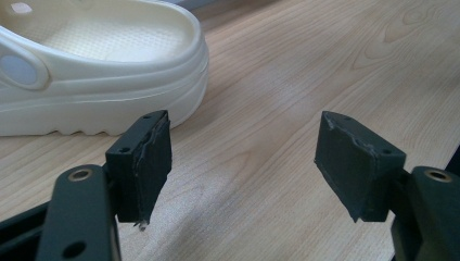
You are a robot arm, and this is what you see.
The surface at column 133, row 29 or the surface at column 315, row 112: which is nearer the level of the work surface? The surface at column 315, row 112
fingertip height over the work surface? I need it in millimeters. 56 mm
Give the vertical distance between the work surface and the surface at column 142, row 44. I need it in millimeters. 24 mm
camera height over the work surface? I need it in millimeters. 141 mm
